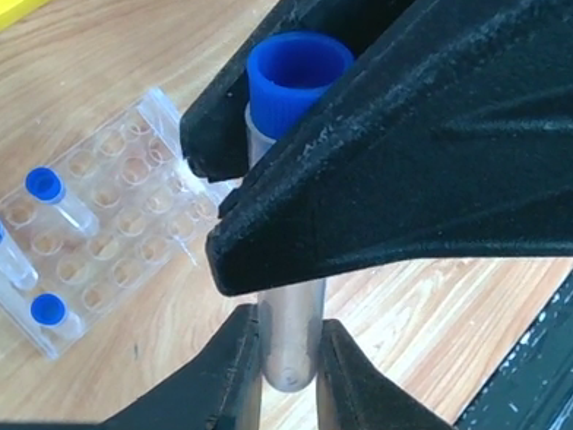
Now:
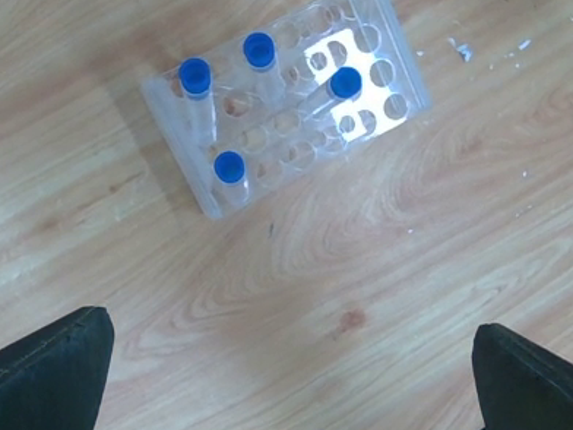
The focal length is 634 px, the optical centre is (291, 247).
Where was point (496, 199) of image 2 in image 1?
hidden
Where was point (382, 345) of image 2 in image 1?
out of view
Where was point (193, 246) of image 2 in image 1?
[58, 389]
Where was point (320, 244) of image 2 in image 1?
[190, 352]
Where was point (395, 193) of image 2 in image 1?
hidden
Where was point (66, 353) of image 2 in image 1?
on the gripper
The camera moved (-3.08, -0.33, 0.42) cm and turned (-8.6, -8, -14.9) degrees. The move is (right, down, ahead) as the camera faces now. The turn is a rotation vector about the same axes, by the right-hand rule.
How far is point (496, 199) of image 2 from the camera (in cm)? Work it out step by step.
In image 1: hidden, so can't triangulate
Estimated depth ≈ 39.5 cm
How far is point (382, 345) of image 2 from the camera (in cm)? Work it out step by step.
In image 1: out of view, so can't triangulate
Estimated depth ≈ 39.1 cm
